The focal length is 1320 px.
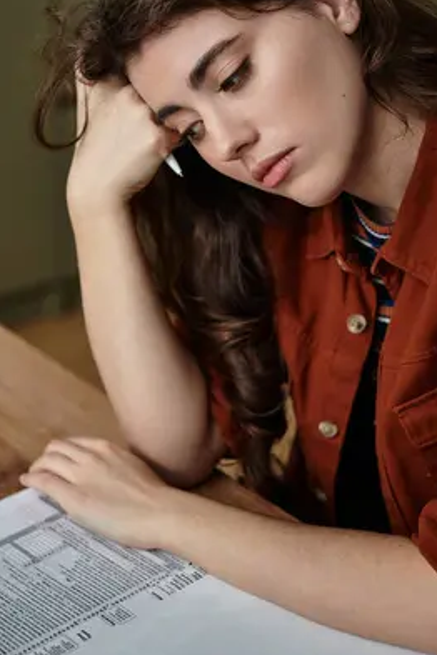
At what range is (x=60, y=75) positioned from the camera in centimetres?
134

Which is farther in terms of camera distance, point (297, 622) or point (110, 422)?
point (110, 422)

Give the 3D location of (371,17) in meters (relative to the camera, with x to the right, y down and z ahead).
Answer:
(0.15, -0.30, 1.24)

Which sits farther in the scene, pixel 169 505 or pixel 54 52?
pixel 54 52

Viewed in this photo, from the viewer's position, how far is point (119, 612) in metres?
1.01

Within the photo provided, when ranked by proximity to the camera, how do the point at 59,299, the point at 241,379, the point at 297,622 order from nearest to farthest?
the point at 297,622
the point at 241,379
the point at 59,299

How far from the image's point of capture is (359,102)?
1.22m

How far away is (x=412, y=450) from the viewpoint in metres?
1.26

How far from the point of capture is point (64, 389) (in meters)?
1.32

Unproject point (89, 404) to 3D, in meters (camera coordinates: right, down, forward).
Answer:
(-0.13, 0.08, 1.31)

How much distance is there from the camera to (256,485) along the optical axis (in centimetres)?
146

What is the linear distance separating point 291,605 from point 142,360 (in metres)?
0.40

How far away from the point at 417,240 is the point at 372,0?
0.23m

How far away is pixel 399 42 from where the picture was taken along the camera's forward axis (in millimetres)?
1265

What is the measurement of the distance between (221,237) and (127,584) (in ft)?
1.56

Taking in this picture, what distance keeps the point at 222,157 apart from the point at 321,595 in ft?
1.32

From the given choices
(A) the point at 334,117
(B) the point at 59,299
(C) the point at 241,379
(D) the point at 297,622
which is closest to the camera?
(D) the point at 297,622

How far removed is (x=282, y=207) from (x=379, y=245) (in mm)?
118

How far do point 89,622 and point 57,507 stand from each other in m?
0.18

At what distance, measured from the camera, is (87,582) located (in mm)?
1047

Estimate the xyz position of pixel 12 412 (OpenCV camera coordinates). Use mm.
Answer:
(-200, 82, 1284)

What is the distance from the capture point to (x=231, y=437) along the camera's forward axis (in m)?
1.38
